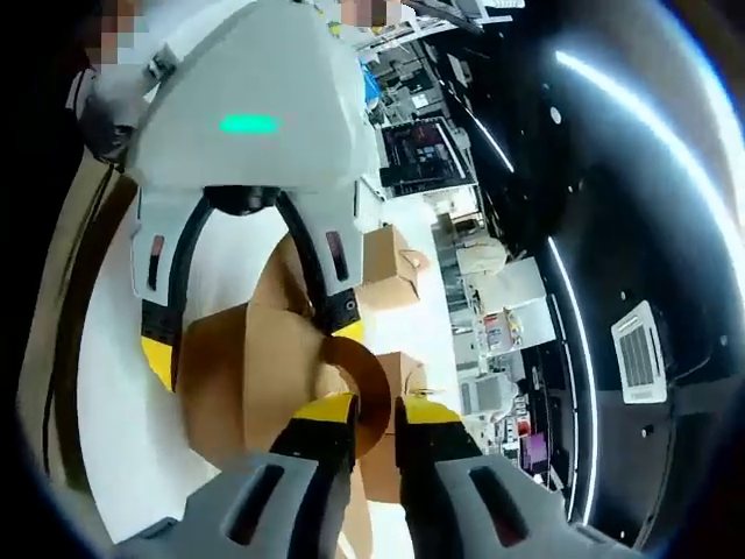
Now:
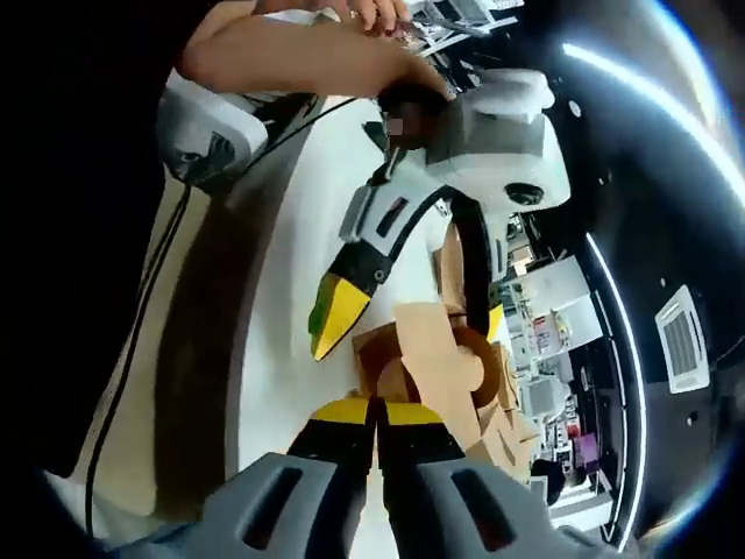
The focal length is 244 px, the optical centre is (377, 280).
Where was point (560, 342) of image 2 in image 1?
[511, 341]
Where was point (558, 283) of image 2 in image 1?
[514, 282]
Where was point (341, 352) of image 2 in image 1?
hidden
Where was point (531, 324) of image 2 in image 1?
[482, 320]
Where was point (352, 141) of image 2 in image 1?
hidden
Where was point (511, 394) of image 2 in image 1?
hidden
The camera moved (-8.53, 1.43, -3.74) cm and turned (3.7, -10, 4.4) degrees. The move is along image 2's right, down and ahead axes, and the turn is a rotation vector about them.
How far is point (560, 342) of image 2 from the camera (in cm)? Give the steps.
Same point in image 1: (511, 341)
Lens distortion: too large to triangulate
Depth by eye ≈ 294.4 cm
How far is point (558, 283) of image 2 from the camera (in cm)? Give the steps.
Same point in image 1: (514, 282)
Lens distortion: too large to triangulate
Depth by eye ≈ 361.6 cm
